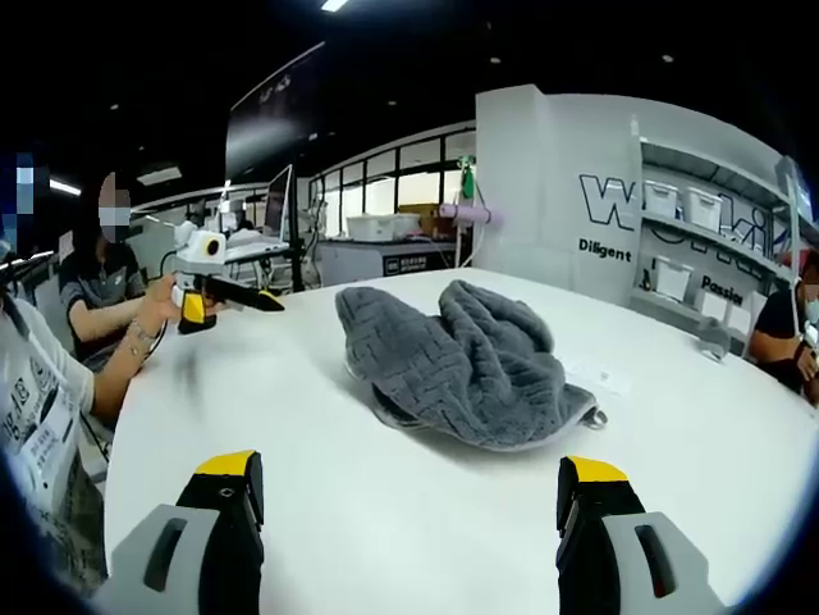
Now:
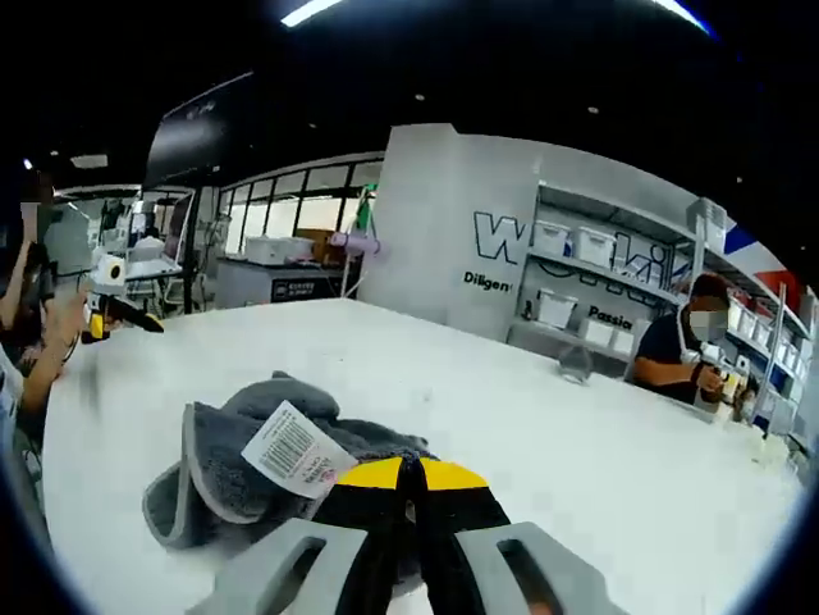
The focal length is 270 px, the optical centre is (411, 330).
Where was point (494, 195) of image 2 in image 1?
[594, 156]
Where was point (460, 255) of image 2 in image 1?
[571, 221]
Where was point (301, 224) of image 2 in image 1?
[402, 202]
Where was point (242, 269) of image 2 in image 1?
[348, 249]
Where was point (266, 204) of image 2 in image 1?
[361, 187]
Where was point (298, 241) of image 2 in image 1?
[404, 216]
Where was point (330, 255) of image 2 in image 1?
[439, 228]
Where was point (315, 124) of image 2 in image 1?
[394, 101]
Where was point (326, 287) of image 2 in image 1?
[440, 261]
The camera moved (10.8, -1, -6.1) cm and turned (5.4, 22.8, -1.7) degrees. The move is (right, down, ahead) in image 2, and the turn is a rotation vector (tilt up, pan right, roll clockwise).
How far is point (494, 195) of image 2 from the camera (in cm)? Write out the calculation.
In image 1: (594, 156)
Lens distortion: too large to triangulate
Depth ≈ 237.0 cm
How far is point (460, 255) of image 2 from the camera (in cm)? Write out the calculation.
In image 1: (571, 221)
Lens distortion: too large to triangulate
Depth ≈ 261.3 cm
